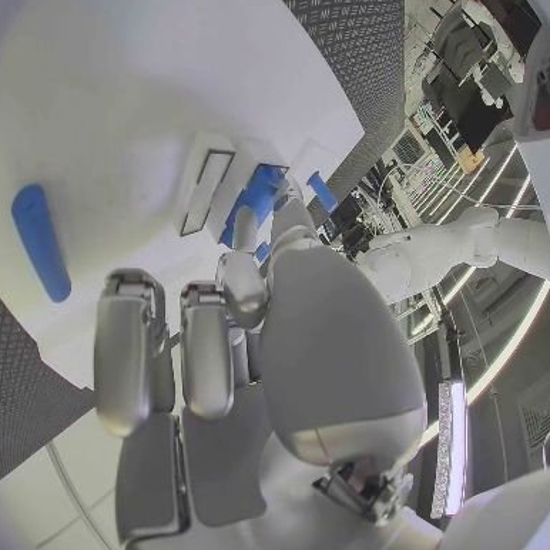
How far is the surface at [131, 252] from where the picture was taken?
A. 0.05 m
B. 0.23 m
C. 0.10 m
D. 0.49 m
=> C. 0.10 m
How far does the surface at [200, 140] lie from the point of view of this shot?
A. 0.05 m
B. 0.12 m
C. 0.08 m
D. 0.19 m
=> C. 0.08 m
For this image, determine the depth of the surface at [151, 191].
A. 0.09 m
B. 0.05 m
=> A. 0.09 m
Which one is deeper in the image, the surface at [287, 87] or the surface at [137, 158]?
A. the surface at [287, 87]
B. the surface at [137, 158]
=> A. the surface at [287, 87]
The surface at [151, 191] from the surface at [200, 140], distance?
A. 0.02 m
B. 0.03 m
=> B. 0.03 m
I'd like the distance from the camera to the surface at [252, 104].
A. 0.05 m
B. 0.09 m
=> B. 0.09 m
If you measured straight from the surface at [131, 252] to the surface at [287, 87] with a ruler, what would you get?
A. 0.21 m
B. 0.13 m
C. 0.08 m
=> B. 0.13 m
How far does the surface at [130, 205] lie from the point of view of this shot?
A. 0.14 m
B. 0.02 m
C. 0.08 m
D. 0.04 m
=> C. 0.08 m
